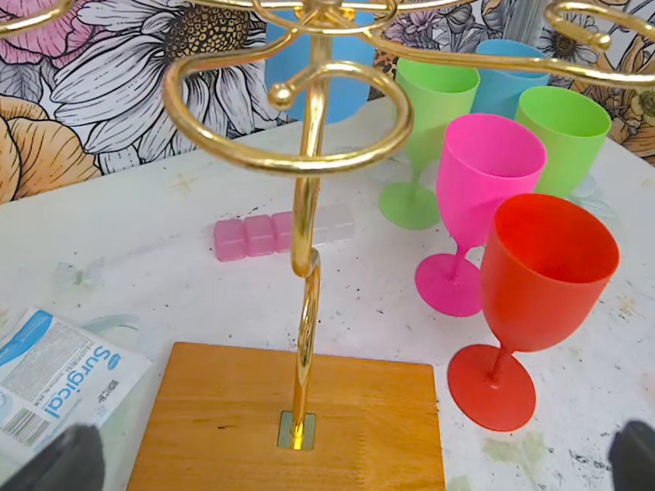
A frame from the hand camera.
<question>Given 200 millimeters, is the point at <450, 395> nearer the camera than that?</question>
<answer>Nope</answer>
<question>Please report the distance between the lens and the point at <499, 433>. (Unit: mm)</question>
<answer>436 millimeters</answer>
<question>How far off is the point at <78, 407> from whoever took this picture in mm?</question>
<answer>423 millimeters</answer>
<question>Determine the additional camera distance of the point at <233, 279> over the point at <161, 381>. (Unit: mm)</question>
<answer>97 millimeters</answer>
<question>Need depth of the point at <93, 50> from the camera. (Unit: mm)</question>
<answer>534 millimeters</answer>
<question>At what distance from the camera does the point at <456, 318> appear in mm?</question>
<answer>508 millimeters</answer>
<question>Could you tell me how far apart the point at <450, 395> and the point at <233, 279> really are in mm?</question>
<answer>222 millimeters</answer>
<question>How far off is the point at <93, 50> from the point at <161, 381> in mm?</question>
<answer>324 millimeters</answer>
